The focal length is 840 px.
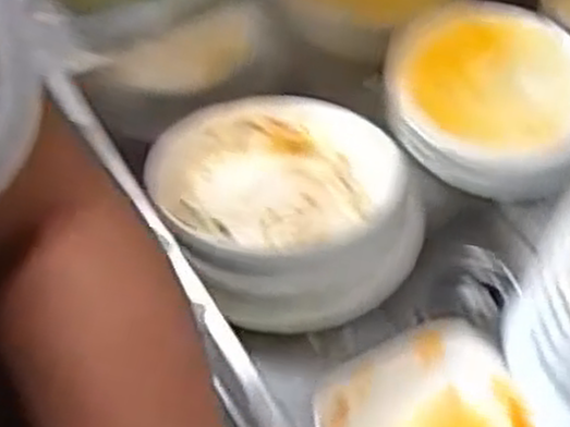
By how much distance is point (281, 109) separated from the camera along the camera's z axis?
35.06 inches

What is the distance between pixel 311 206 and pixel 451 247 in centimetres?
23.1

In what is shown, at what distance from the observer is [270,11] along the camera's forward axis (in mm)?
1031

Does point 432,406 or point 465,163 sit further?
point 465,163

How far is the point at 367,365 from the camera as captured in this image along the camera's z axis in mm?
608

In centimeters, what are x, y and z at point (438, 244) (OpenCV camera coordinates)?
(17.8, 3.6, 96.4)

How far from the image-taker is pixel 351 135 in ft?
2.850

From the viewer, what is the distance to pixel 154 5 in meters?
0.969

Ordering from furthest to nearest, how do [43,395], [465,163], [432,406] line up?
[465,163], [432,406], [43,395]

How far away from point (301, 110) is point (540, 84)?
272 mm

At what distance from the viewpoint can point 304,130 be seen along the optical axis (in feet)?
2.912

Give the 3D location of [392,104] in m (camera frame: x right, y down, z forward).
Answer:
(0.115, -0.117, 0.887)

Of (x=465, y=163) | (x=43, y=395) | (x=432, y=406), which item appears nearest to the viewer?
(x=43, y=395)

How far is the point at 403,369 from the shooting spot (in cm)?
60.7

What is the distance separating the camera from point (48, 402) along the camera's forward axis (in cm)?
37.5

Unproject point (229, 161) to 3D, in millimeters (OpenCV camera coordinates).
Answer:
(-53, -53, 859)

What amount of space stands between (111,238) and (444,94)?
0.637 m

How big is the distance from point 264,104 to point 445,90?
20.9 cm

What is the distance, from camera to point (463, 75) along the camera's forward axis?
941 mm

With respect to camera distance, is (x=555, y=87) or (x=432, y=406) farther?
(x=555, y=87)

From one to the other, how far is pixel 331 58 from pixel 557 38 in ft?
0.908

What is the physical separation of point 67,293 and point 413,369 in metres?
0.311
